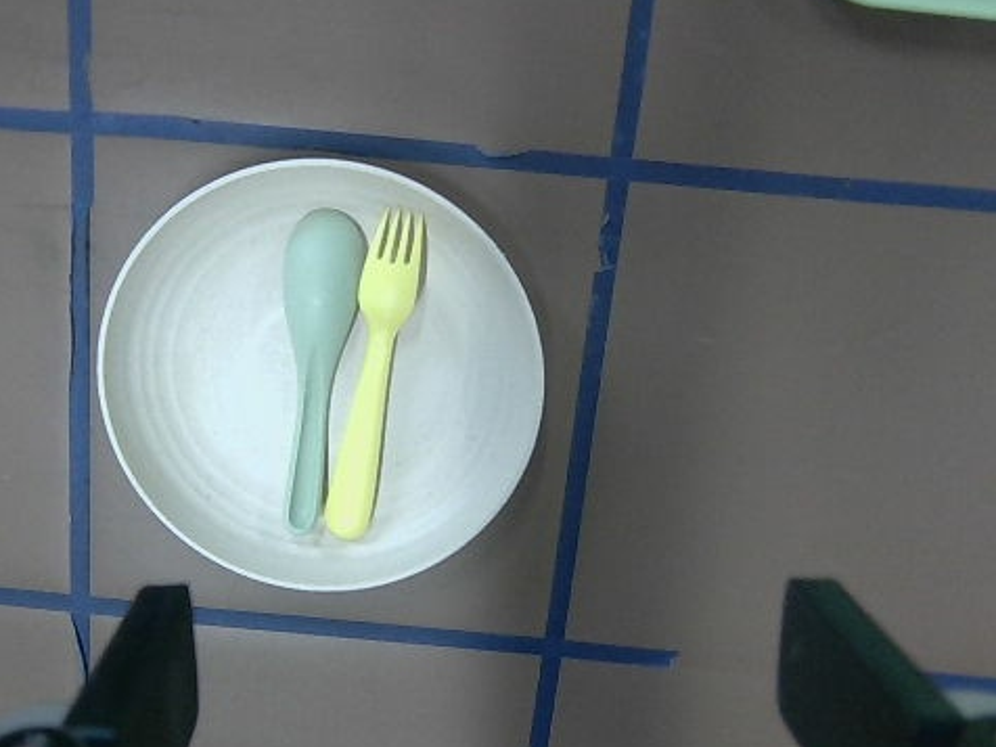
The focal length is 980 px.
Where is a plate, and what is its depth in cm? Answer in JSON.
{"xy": [195, 365], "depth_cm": 45.7}
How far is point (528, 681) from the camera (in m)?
0.499
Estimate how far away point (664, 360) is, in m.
0.456
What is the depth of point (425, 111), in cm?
43.0
